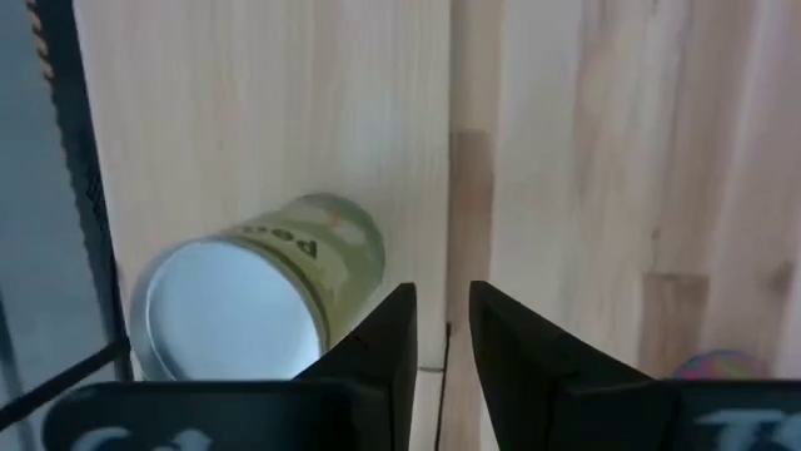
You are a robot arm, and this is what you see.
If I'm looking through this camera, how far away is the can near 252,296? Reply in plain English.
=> 12.9cm or so.
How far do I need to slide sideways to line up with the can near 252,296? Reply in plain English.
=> Approximately 5.9cm left.
